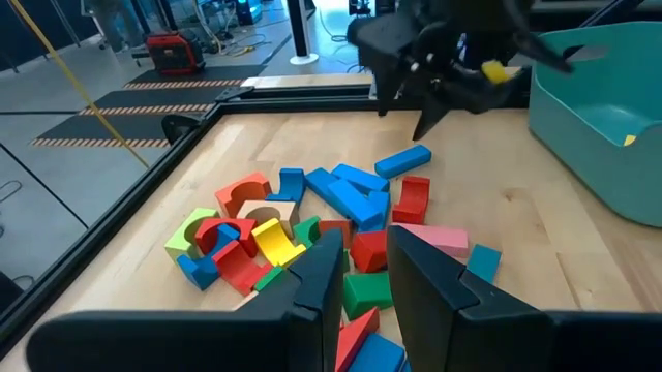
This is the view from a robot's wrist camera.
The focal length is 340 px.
[INFO] distance from fingertips to the green block @ (180, 244): 11.4 inches
[INFO] the plain wooden block @ (261, 211) offset from the jaw tips along pointing direction: 9.6 inches
[INFO] the plain wooden block @ (261, 211) left/right from fingers: 3.6 inches to the left
